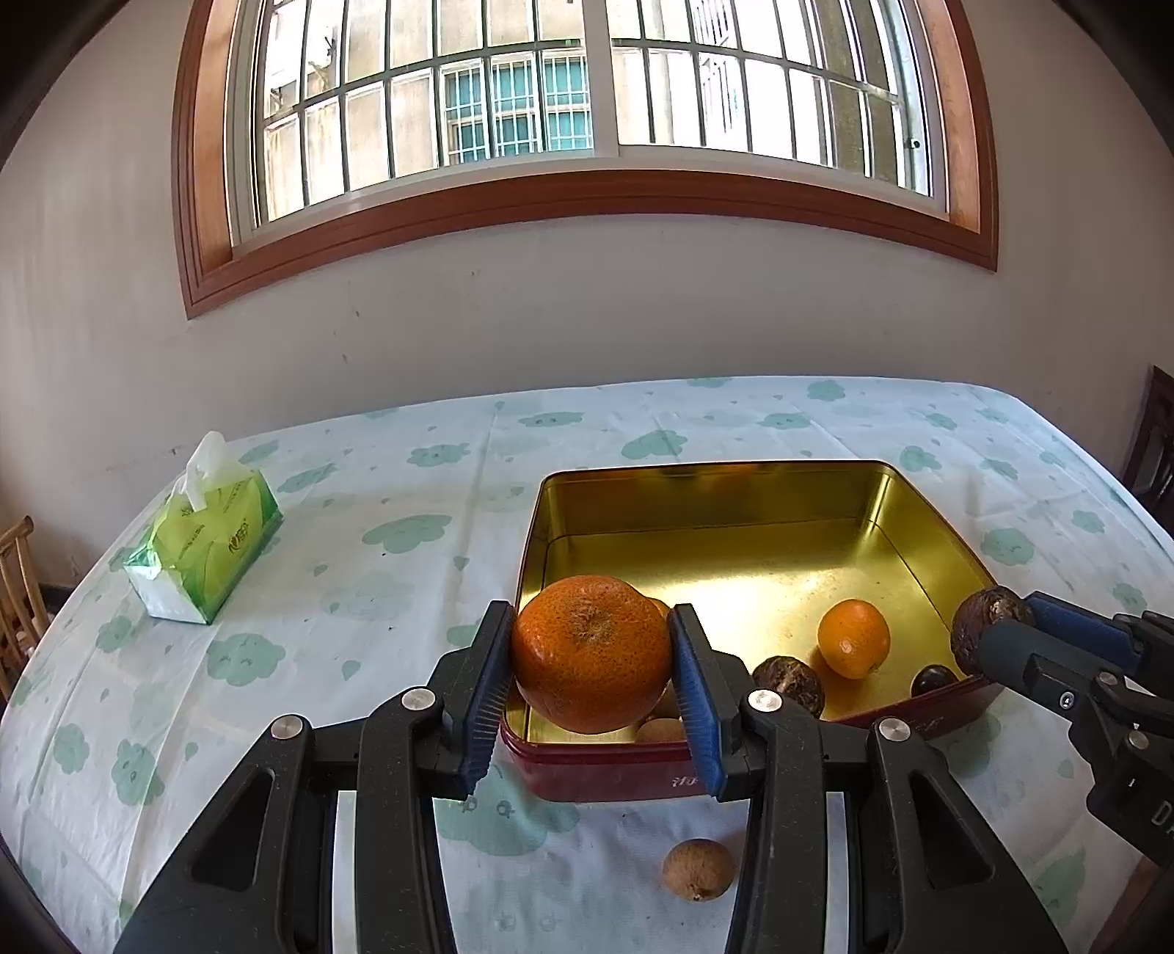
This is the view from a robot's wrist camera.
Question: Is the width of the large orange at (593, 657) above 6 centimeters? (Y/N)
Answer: N

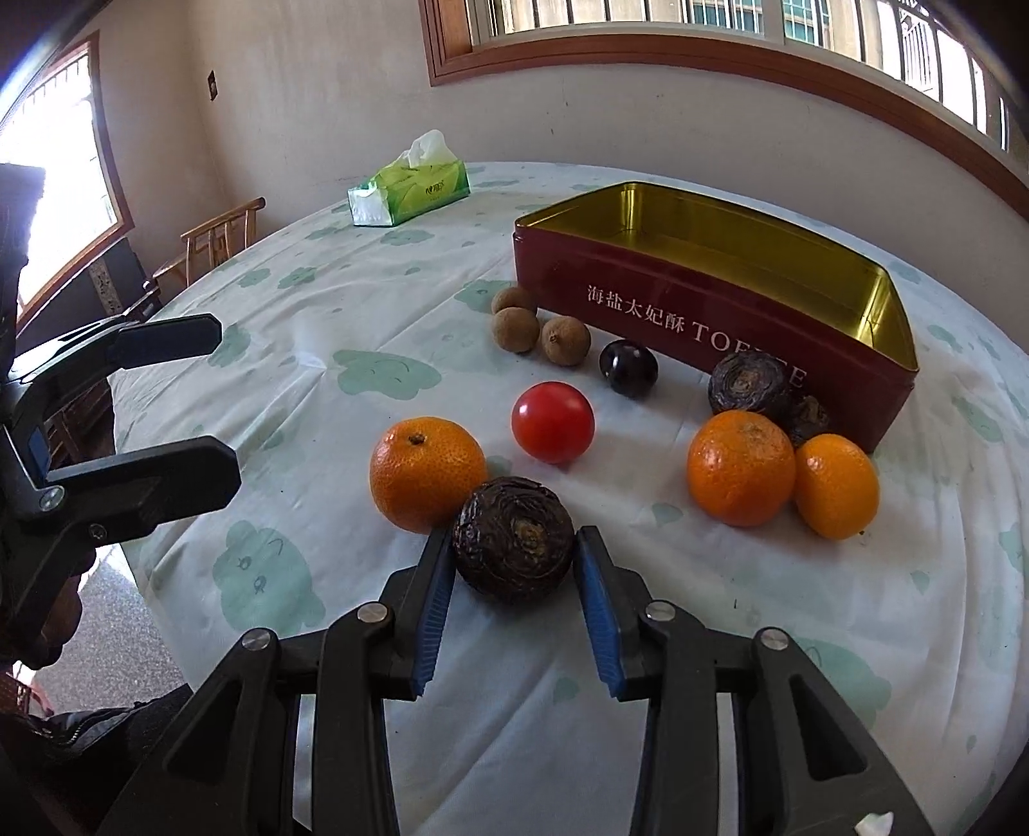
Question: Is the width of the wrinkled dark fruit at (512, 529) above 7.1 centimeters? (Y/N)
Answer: N

